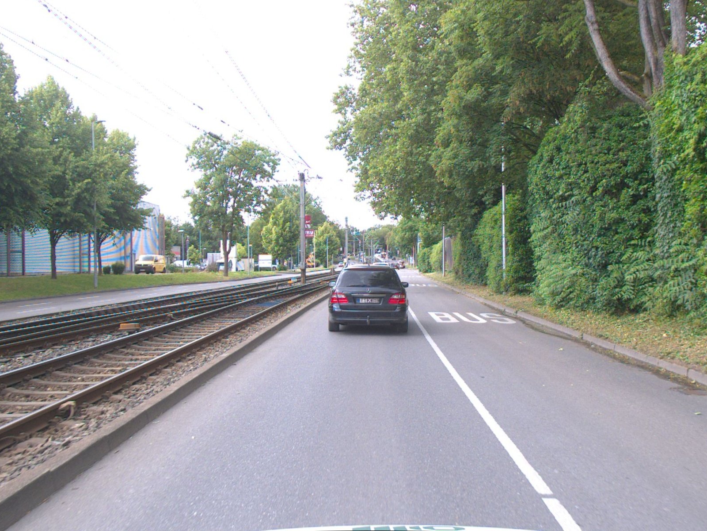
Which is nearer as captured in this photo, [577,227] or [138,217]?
[577,227]

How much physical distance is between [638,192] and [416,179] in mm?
24187

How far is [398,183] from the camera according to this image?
36685 millimetres

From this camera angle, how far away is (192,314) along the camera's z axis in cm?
2071

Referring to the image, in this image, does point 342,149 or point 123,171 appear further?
point 123,171

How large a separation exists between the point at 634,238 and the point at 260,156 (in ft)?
202

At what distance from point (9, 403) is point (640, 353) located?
31.0 feet

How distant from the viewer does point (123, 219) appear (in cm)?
5876

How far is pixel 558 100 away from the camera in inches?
927

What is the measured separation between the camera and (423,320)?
19.5 meters

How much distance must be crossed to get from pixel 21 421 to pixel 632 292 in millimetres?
13789

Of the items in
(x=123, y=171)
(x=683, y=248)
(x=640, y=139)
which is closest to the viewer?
(x=683, y=248)

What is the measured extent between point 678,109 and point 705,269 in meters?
2.44

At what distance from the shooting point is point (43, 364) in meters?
10.9

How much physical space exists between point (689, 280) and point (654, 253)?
855 millimetres

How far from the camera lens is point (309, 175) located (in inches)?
2020

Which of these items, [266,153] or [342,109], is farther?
[266,153]

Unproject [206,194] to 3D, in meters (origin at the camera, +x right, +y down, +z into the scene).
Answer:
(-15.10, -6.89, 73.45)

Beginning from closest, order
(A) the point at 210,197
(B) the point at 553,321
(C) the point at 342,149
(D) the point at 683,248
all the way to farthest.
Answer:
(D) the point at 683,248 → (B) the point at 553,321 → (C) the point at 342,149 → (A) the point at 210,197

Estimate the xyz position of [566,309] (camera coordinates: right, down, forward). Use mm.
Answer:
(5606, 1110, 18658)

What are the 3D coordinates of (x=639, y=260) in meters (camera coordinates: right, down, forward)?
(6.45, -0.11, 15.93)

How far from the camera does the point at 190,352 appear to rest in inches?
462

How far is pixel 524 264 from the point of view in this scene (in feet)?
93.1
